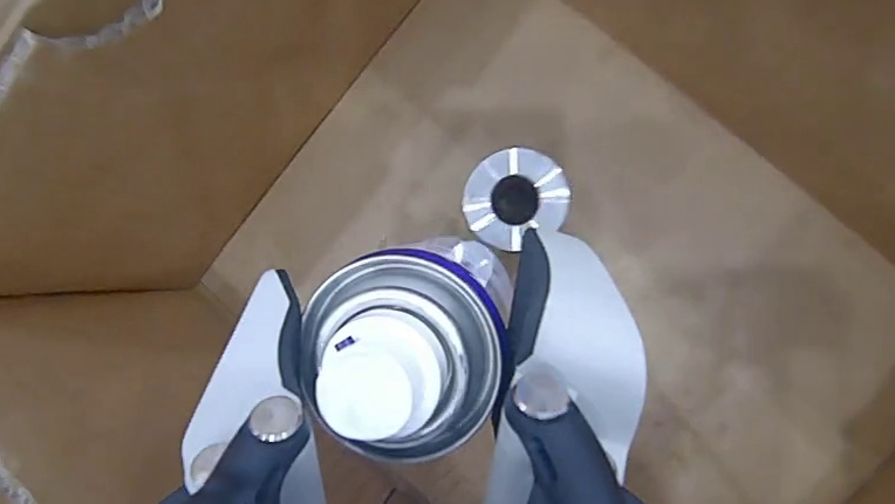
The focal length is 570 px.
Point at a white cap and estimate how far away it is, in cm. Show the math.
Location: (382, 363)
Edge pixels: (373, 440), (388, 310)
Size in the image = sqrt((388 - 373)^2 + (440 - 310)^2) = 131 px
Physical size ≈ 2.2 cm
Distance = focal length * physical size / size in the image = 570 * 2.2 / 131 = 9.6 cm
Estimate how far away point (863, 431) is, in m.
0.233
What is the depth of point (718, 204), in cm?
24.2
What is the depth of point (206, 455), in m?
0.087
